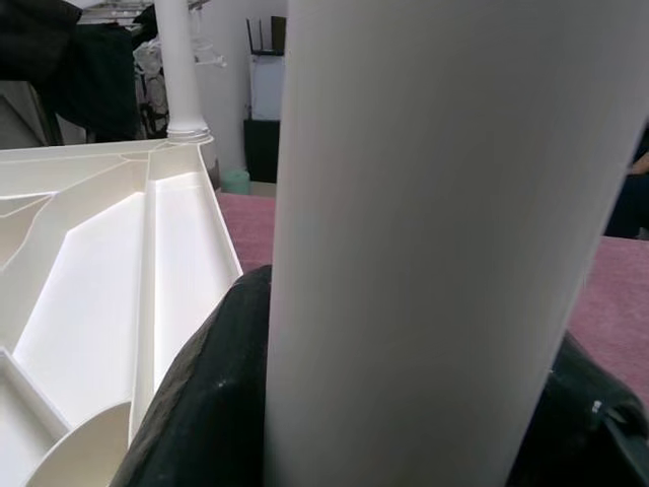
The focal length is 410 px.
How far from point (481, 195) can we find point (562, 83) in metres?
0.018

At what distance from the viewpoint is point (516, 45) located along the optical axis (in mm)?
52

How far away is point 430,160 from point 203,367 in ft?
0.138

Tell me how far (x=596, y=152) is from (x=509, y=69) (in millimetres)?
17

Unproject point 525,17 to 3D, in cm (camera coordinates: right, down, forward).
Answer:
(2.5, -2.8, 5.2)

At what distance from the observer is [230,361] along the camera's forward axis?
56mm

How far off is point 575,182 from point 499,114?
1.5 centimetres

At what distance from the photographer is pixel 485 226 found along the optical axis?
0.186 feet

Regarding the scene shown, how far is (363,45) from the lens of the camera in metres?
0.055

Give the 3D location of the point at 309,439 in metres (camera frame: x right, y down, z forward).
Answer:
(-0.002, 0.028, 0.057)

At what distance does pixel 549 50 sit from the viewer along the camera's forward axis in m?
0.053

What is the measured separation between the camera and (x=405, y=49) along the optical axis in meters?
0.054

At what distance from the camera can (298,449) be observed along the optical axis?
0.058 meters

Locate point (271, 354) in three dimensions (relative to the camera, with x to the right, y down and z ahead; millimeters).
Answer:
(-8, 17, 60)

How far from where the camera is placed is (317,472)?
63 millimetres

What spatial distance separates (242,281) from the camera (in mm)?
70

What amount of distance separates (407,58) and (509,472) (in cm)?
6.3
